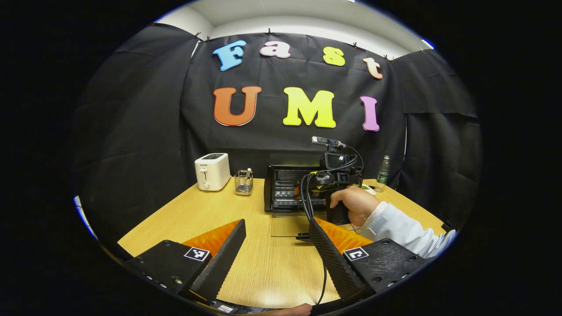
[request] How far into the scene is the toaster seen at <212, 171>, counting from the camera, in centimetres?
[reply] 52.6 centimetres
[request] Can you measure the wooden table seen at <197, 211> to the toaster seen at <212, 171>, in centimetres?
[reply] 19.9 centimetres
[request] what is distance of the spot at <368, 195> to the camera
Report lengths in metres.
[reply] 0.215 metres
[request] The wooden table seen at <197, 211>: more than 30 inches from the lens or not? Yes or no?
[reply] no
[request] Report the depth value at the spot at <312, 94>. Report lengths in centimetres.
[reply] 75.1 centimetres
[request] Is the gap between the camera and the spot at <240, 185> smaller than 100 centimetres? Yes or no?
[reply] yes
